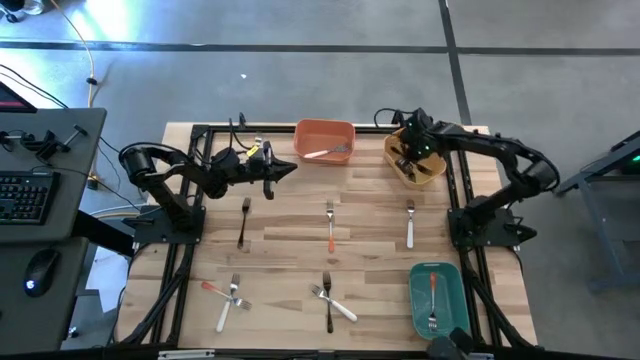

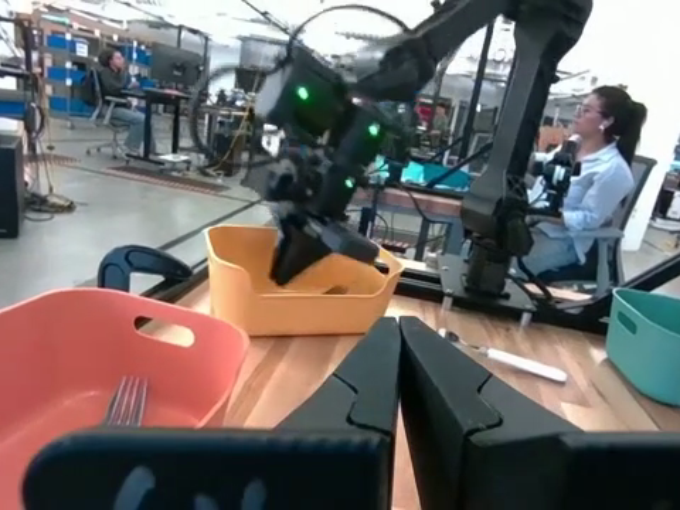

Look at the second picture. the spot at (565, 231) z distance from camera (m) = 1.61
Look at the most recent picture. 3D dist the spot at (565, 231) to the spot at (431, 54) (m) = 1.35
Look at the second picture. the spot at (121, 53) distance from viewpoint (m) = 5.09
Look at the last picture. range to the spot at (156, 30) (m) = 5.15
